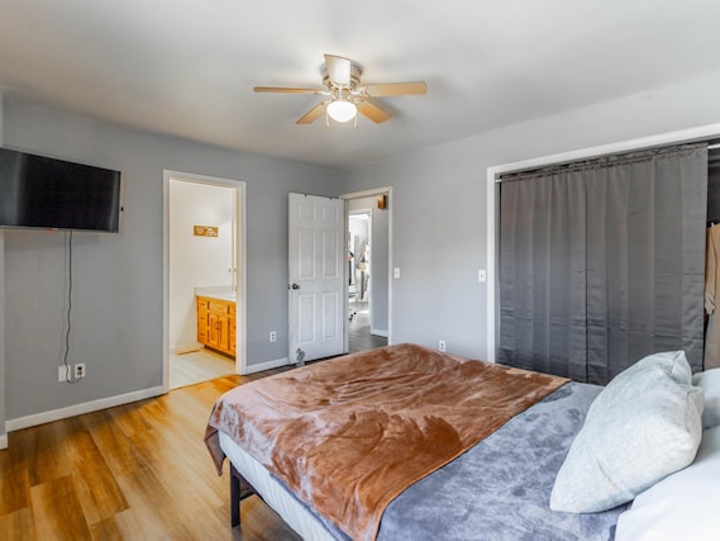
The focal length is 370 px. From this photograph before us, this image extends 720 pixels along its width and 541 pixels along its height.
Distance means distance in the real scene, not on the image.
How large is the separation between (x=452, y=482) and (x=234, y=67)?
244 centimetres

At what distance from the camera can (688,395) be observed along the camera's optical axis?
1.02m

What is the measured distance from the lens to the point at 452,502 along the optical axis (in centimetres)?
104

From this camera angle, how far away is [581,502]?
960 millimetres

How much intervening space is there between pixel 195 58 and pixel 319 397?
6.67 ft

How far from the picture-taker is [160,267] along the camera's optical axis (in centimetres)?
353

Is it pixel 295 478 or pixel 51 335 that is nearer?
pixel 295 478

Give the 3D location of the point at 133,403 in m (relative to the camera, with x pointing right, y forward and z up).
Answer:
(-2.04, 3.33, -1.20)

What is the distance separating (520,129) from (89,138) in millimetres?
3681

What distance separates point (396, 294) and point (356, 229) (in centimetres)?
579

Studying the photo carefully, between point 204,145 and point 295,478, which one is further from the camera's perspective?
point 204,145

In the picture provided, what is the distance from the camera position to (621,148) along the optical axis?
2.74 meters

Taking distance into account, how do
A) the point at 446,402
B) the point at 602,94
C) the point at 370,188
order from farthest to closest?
the point at 370,188 > the point at 602,94 > the point at 446,402

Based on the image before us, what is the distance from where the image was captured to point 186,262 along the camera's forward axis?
208 inches

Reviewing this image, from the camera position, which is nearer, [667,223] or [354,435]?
[354,435]

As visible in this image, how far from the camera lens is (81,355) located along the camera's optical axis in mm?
3110

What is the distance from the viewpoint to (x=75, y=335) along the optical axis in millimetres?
3071

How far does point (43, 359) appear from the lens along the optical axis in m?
2.94

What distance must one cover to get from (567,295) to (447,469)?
2.33m

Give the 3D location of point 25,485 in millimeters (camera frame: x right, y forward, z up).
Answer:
(-1913, 2119, -1232)

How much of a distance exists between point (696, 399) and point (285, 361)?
3959 mm

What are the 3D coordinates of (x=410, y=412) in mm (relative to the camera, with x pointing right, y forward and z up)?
(220, 1613, -617)

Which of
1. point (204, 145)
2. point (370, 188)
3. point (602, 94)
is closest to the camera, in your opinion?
point (602, 94)
